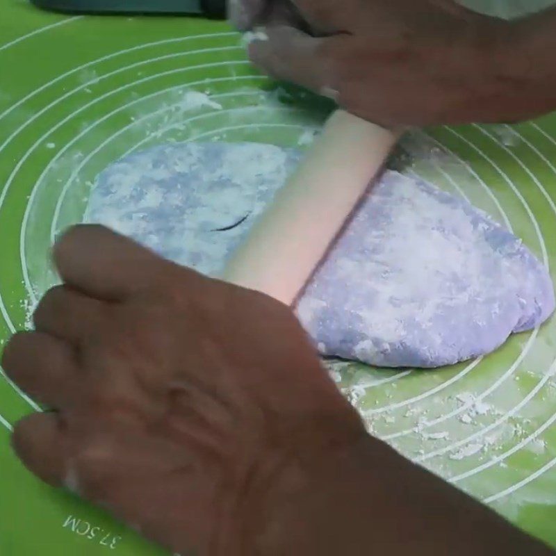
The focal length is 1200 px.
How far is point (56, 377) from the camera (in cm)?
66.2
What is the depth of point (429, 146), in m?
0.890
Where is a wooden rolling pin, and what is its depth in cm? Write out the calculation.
Location: (311, 208)
Opposite edges: (253, 289), (372, 124)
Span in pixels = √((372 - 253)² + (289 - 124)²) = 203 px
True span ≈ 13.0 cm
Depth = focal length · true span / span in pixels = 1200 · 13.0 / 203 = 76.8 cm
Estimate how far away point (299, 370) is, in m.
0.645
